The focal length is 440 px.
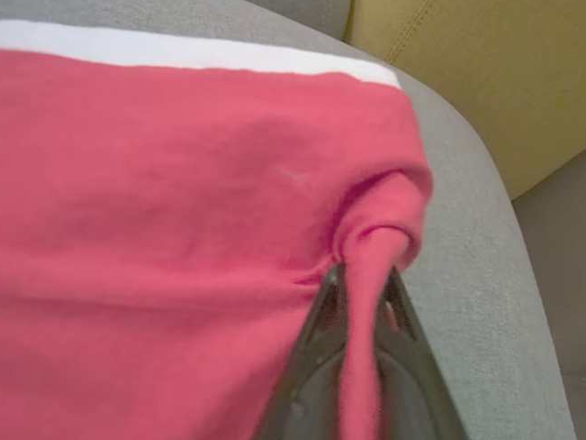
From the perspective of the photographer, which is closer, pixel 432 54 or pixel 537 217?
pixel 432 54

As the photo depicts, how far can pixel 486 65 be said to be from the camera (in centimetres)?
38.9

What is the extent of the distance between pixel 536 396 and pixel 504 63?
298 millimetres

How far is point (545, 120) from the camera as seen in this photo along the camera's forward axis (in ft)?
1.435

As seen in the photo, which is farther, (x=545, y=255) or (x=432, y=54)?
(x=545, y=255)

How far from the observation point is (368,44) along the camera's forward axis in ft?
1.418

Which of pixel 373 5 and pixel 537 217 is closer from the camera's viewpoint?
pixel 373 5

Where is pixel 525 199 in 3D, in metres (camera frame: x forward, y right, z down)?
(0.569, 0.315, -0.028)

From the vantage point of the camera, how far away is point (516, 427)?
192 millimetres

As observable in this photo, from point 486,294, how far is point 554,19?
0.849 feet

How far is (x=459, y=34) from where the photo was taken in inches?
14.63

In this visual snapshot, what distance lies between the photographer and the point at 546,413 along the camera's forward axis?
0.209 metres

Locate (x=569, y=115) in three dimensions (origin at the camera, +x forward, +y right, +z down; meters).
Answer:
(0.430, 0.286, -0.109)

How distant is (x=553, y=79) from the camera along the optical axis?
39.4cm

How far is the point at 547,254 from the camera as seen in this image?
53.0 centimetres

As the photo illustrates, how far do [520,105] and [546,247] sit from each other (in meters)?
0.213

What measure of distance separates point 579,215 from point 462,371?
1.352ft
